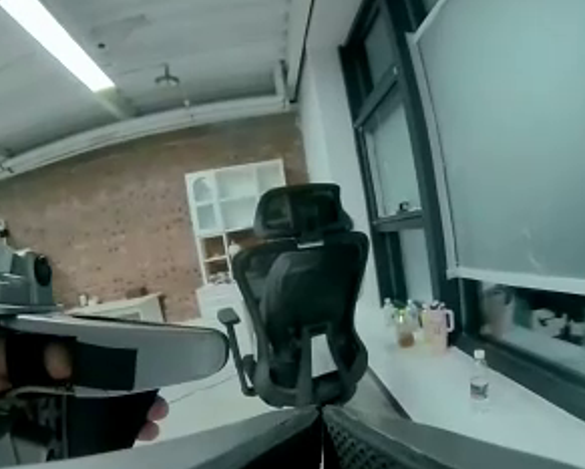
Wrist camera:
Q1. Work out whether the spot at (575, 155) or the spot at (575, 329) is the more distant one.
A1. the spot at (575, 329)

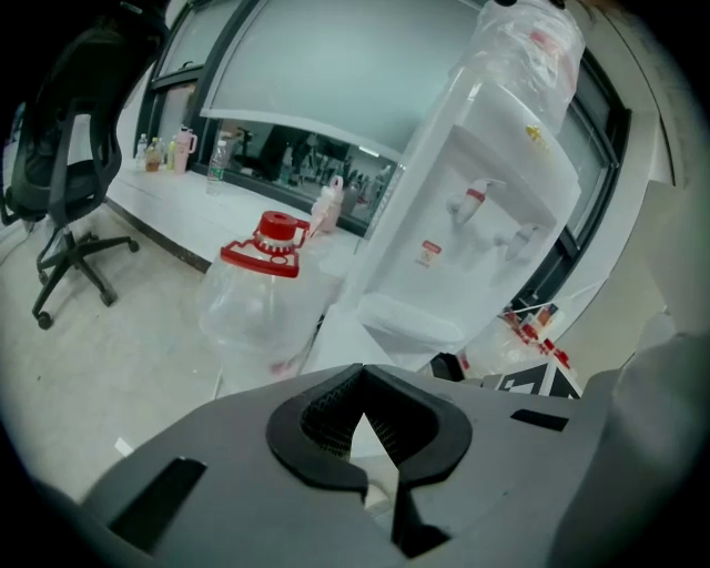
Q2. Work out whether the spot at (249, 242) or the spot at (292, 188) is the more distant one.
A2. the spot at (292, 188)

